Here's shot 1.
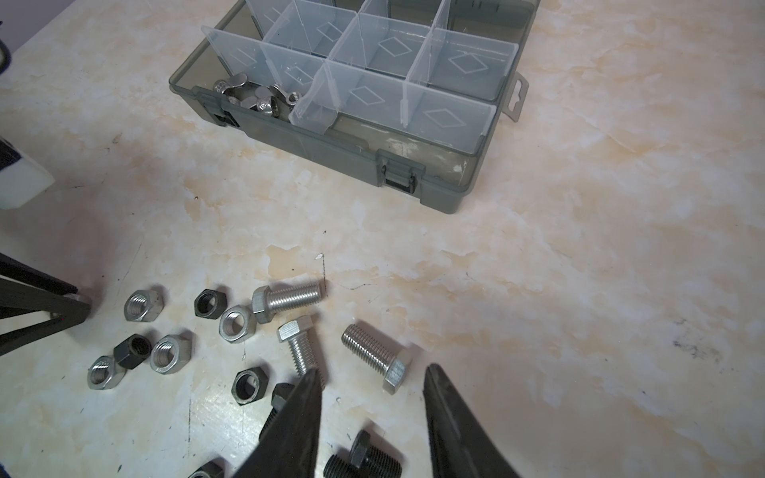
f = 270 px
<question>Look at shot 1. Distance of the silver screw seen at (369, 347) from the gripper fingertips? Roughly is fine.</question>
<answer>The straight-line distance between the gripper tips and the silver screw seen at (369, 347) is 98 mm.</answer>
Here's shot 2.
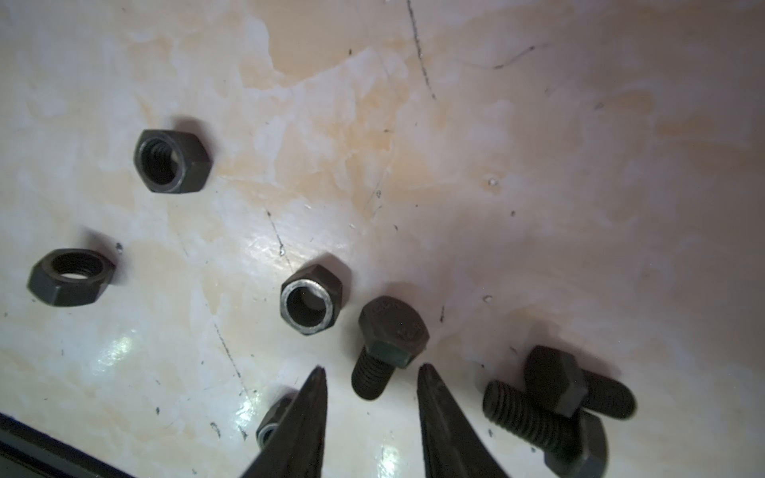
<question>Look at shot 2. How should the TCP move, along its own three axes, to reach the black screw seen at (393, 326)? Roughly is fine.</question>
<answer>For the jaws to reach the black screw seen at (393, 326), they need to travel 8 mm right, 19 mm up and 5 mm forward.</answer>
